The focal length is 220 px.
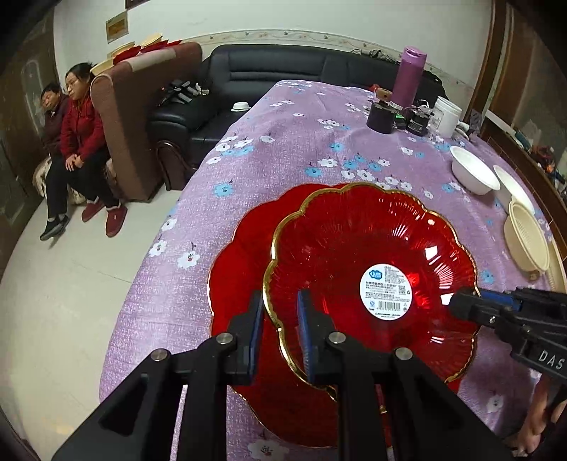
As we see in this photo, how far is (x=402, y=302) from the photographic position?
147mm

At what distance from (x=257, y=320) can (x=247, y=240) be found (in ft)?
0.226

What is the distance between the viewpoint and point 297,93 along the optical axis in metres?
0.475

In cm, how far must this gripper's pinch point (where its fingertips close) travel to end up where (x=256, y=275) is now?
2.3

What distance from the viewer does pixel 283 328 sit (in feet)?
0.351

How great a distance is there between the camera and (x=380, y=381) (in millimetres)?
62

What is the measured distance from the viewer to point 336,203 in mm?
161

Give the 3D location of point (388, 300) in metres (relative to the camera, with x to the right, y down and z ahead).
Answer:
(0.081, 0.047, 0.147)

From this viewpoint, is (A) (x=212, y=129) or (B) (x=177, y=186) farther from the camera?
(B) (x=177, y=186)

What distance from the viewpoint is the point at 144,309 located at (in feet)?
0.473

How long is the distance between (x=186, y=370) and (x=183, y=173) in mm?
1373

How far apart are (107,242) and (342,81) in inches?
71.97

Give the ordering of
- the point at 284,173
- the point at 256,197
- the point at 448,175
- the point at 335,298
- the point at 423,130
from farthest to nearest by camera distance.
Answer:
the point at 423,130, the point at 448,175, the point at 284,173, the point at 256,197, the point at 335,298

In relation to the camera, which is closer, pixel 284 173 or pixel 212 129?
pixel 284 173

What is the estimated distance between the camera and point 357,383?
2.10 inches

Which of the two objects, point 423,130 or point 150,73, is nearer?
point 423,130

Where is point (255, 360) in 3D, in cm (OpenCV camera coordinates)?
(-1.0, 4.5, 7.1)

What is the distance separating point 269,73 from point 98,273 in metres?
1.652

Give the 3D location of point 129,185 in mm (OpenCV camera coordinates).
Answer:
(-977, -342, 1111)

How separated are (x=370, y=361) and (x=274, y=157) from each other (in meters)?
0.256

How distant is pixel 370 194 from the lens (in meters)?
0.168

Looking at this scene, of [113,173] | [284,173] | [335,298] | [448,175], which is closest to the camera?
[335,298]

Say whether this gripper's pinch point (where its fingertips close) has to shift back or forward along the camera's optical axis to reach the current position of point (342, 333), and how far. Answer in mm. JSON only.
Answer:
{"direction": "back", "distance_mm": 53}

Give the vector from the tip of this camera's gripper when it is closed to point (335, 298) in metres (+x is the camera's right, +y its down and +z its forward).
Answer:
(0.037, 0.007, 0.016)

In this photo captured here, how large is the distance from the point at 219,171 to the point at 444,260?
0.255 m

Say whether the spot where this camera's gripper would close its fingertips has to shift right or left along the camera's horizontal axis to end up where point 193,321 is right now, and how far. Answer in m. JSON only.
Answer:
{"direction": "left", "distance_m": 0.065}

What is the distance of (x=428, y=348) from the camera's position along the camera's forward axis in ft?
0.384
